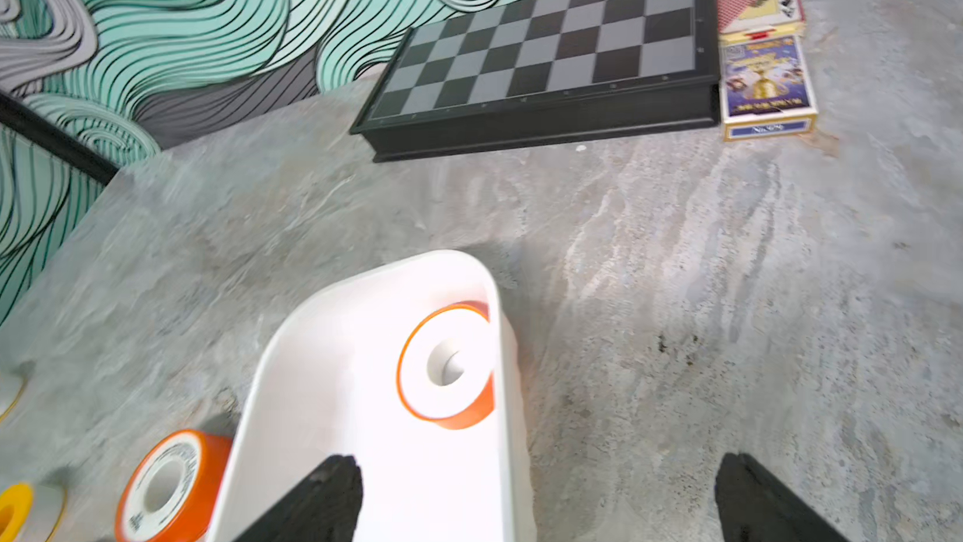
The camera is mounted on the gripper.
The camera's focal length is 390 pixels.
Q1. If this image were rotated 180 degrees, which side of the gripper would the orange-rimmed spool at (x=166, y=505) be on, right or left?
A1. right

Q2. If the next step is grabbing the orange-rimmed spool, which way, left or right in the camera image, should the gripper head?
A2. left

